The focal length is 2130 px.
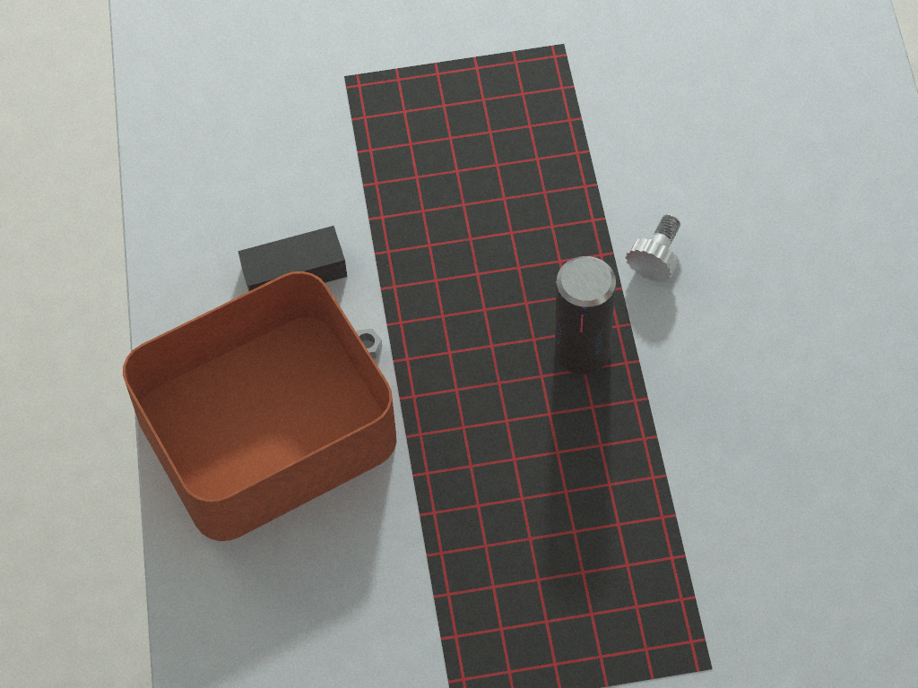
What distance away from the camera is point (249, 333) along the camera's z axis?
6.622ft

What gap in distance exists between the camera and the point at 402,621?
1890 millimetres

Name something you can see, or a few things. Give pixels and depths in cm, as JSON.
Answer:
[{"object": "block", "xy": [295, 257], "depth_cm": 204.2}, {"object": "can", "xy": [584, 314], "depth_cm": 190.4}]

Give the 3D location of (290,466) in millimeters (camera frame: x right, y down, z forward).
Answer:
(-149, 108, 1874)

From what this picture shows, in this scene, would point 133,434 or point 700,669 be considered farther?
point 133,434

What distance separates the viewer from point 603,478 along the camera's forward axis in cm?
195.2

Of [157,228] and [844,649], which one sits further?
[157,228]

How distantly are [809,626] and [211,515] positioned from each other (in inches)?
21.16

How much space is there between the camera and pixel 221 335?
1995mm

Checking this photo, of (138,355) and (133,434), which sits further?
(133,434)

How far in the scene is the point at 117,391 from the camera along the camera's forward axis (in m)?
2.769

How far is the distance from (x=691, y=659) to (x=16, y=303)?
129.9 centimetres

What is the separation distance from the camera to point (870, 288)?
2.046m

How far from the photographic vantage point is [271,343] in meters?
2.028

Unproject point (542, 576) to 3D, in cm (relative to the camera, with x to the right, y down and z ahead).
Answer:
(7.5, 20.8, 190.6)

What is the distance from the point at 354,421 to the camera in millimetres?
1985

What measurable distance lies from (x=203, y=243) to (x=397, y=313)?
0.210 metres

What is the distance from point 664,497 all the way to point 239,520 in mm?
386
